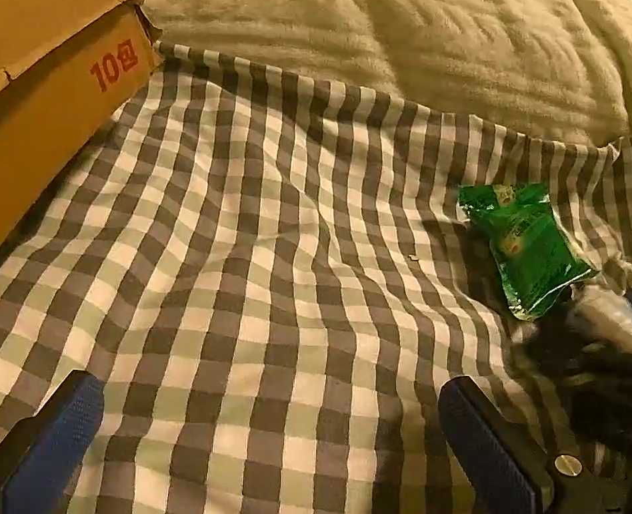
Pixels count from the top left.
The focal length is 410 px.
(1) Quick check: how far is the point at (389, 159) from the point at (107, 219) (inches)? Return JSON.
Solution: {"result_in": 6.3}
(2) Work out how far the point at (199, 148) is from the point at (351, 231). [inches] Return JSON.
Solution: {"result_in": 3.5}
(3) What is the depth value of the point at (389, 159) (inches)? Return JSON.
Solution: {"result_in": 9.2}
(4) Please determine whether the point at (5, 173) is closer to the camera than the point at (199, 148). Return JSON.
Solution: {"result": true}
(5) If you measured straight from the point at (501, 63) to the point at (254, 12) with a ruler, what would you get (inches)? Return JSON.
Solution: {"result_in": 6.0}
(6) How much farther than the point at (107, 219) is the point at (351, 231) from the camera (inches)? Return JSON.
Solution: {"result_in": 2.6}
